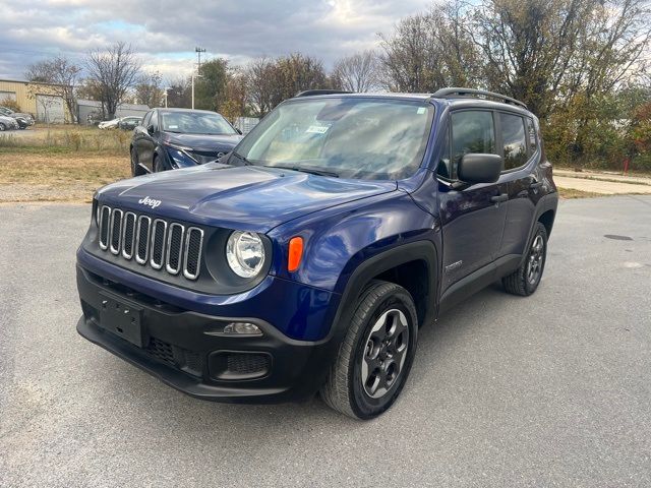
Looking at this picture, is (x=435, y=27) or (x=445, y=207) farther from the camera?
(x=435, y=27)

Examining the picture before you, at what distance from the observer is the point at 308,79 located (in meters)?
38.9

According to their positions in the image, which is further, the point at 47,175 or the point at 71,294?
the point at 47,175

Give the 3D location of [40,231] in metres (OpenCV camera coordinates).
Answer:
(-3.85, -0.17, 6.91)

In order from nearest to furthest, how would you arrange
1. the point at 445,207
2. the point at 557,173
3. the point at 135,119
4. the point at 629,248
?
the point at 445,207 → the point at 629,248 → the point at 557,173 → the point at 135,119

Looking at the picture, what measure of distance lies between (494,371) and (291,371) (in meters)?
1.82

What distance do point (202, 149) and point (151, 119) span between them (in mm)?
2692

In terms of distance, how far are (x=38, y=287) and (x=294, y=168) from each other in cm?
293

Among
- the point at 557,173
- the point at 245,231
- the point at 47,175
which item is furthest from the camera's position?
the point at 557,173

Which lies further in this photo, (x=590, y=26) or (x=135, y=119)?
(x=135, y=119)

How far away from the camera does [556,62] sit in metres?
26.1

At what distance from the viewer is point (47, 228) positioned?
711 cm

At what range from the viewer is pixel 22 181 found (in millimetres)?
11578

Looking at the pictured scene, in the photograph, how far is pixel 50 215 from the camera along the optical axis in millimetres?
8031

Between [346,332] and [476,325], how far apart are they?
2.23 meters

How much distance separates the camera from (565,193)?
1548 cm

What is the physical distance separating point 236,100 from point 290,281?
120 ft

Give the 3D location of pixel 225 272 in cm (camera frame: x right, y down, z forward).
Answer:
(-46, 13, 236)

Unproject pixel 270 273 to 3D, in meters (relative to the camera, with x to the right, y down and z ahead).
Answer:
(-0.25, 0.13, 2.28)

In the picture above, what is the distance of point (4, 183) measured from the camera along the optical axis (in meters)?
11.1

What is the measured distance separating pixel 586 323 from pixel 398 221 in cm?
278

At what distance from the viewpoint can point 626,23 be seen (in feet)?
84.1

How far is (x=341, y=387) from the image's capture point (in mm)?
2631
